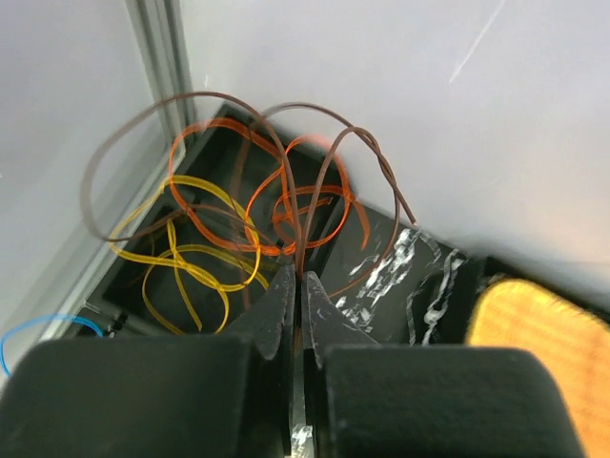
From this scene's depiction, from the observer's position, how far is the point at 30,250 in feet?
1.047

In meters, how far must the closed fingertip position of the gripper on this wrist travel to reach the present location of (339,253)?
0.309

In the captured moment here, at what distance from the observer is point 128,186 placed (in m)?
0.436

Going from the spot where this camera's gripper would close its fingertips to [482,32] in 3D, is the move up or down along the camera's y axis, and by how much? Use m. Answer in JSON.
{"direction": "up", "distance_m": 0.142}

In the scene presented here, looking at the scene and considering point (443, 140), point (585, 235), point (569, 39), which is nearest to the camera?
point (569, 39)

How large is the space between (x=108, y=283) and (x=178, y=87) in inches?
8.35

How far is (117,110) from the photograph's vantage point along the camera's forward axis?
344 mm

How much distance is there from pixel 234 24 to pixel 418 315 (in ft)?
1.200

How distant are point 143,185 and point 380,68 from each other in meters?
0.328

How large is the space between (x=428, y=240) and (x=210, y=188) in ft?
0.941

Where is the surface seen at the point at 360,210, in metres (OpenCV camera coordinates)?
(0.070, -0.028, 0.477)

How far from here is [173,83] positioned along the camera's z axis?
37.9 centimetres

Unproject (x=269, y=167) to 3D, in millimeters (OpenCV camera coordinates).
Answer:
(-45, -78, 448)

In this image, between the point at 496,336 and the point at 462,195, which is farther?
the point at 496,336

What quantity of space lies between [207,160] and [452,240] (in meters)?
0.316

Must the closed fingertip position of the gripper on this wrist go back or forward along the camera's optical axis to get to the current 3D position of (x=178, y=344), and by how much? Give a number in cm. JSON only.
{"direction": "back", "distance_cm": 11.5}

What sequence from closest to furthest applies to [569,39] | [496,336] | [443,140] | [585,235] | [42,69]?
[569,39] < [42,69] < [443,140] < [585,235] < [496,336]

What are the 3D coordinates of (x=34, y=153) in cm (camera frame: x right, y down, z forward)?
(-20.1, -5.9, 27.2)

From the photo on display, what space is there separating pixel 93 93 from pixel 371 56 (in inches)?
8.87

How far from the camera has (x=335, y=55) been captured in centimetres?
28.9

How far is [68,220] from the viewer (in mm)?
353

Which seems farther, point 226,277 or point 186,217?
point 226,277

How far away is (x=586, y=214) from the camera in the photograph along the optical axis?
1.087 feet

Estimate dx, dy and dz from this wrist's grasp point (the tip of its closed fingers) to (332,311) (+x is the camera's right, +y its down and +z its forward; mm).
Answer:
(9, 2, -50)

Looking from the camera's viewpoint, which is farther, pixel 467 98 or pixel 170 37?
pixel 170 37

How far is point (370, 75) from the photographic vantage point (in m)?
0.292

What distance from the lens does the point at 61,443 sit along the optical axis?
2.8 cm
